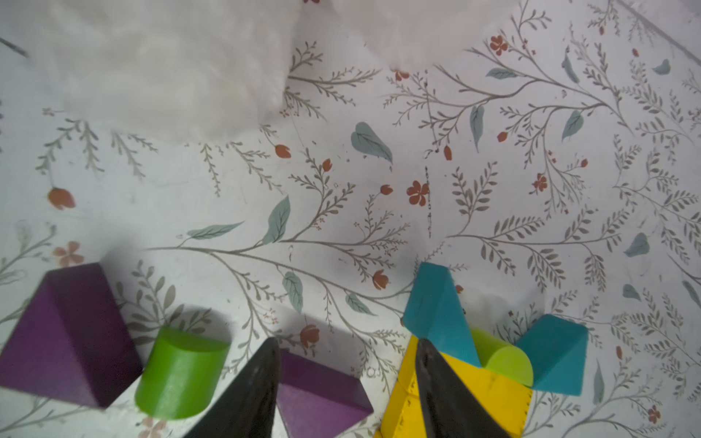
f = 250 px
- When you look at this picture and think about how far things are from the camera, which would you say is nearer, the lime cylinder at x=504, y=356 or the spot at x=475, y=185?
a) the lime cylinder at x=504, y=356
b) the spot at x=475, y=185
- a)
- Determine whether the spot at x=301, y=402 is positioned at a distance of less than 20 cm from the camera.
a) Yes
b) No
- a)
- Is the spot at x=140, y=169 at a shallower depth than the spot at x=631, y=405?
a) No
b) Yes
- b)
